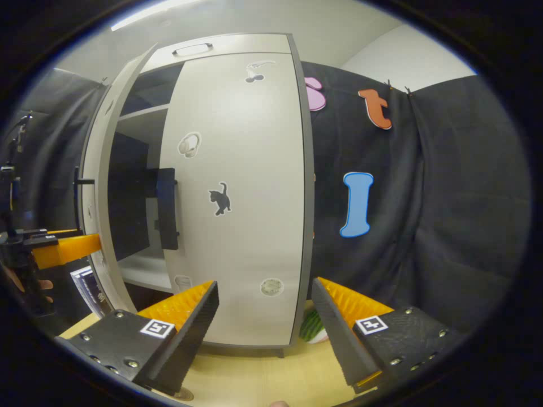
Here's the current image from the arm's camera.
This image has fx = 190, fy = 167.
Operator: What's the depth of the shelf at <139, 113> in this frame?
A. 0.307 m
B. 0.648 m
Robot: A. 0.307 m
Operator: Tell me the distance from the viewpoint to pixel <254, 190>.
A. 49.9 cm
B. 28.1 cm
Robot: B. 28.1 cm
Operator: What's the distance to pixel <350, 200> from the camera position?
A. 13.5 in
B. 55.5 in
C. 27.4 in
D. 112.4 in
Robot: C. 27.4 in
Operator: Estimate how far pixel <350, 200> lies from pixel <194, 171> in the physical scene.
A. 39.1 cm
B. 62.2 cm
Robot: B. 62.2 cm
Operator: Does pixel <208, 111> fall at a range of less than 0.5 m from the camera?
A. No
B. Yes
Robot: B. Yes
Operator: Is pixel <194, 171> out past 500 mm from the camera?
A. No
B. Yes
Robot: A. No
